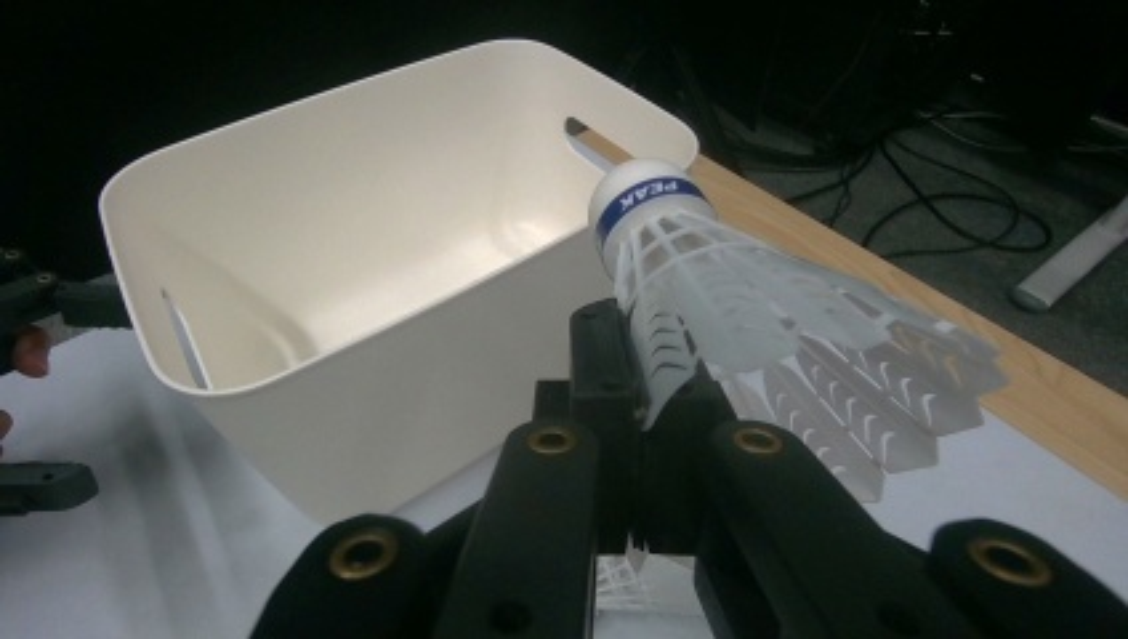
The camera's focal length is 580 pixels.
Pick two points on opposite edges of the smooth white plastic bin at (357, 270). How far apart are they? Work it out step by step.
True span ≈ 22.5 cm
Edge pixels: (362, 81), (490, 448)
Span in the image = √((490 − 362)² + (448 − 81)²) = 389 px
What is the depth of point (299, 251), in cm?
37.3
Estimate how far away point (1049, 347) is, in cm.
117.4
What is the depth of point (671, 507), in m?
0.080
